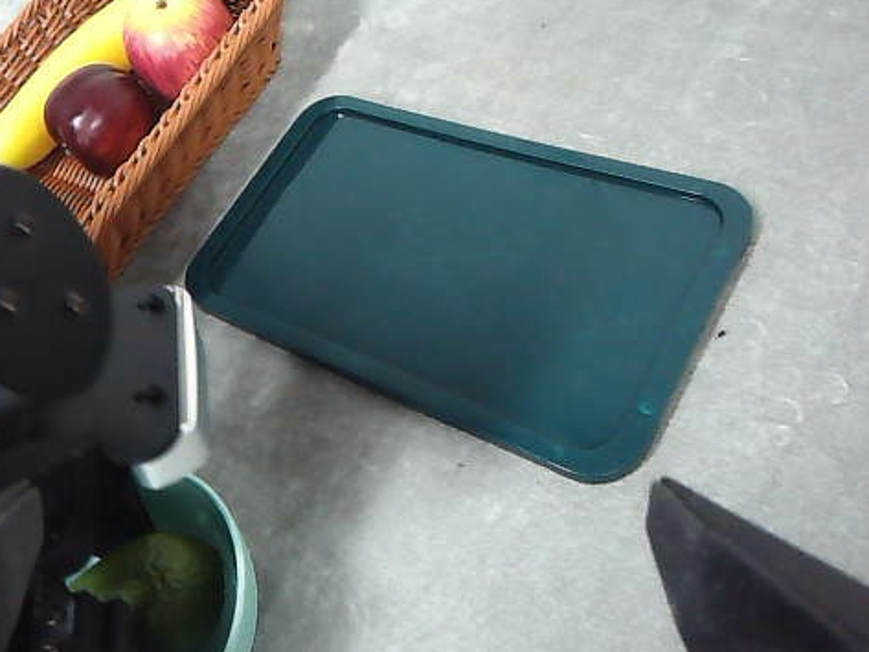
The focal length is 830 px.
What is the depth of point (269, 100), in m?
0.540
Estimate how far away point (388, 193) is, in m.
0.463
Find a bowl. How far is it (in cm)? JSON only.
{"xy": [188, 507], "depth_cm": 35.2}
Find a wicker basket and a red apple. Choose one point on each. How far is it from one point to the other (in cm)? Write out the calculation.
Wicker basket: at (118, 208), depth ≈ 45.1 cm
Red apple: at (98, 112), depth ≈ 48.7 cm
Offset across the image ≈ 6.4 cm
Depth offset = 48.7 − 45.1 = 3.6 cm
Straight-line distance = √(offset across the image² + depth offset²) = √(6.4² + 3.6²) = 7.3 cm
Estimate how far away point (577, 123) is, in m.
0.452
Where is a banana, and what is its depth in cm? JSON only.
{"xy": [21, 140], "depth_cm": 51.9}
